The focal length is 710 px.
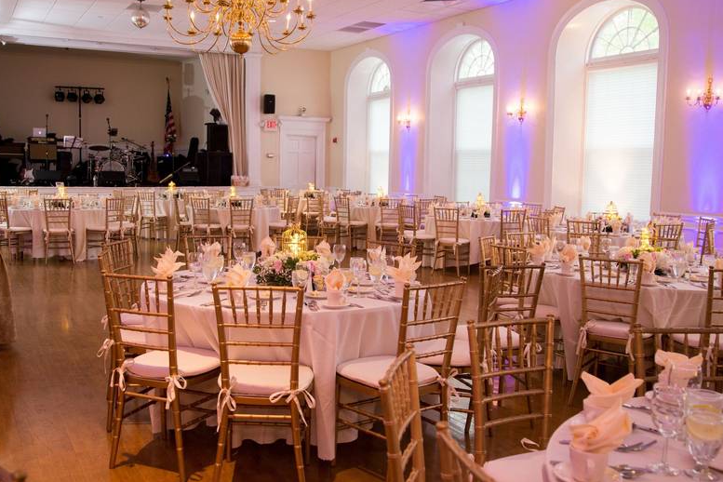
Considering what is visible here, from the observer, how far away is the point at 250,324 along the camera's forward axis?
11.7 feet

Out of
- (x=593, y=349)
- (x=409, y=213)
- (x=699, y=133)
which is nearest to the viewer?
(x=593, y=349)

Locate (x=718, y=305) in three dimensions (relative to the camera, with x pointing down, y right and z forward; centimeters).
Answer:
(45, 248, 496)

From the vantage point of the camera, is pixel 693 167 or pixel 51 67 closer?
pixel 693 167

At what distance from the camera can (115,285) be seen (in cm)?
388

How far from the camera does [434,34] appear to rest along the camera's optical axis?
14083 millimetres

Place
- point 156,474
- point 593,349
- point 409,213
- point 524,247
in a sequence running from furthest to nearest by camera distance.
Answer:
point 409,213
point 524,247
point 593,349
point 156,474

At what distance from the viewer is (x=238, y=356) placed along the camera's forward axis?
3.90m

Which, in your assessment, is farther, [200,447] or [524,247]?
[524,247]

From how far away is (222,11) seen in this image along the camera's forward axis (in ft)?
24.8

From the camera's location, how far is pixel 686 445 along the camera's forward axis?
2169 millimetres

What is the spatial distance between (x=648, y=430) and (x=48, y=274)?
29.7 ft

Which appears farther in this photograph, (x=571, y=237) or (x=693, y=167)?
(x=693, y=167)

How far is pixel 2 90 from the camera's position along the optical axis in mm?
19371

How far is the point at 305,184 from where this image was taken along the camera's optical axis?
17930mm

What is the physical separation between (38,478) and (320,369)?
1.53 m

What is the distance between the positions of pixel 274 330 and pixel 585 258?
227 centimetres

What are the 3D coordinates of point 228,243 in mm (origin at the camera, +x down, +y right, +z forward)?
(38, -2187, 11603)

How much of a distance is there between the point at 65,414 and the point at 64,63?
18.0 m

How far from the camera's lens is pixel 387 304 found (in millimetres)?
4075

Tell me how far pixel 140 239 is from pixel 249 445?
10698 millimetres

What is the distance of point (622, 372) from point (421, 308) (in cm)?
199

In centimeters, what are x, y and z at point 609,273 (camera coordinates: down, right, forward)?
(22, 169, 487)
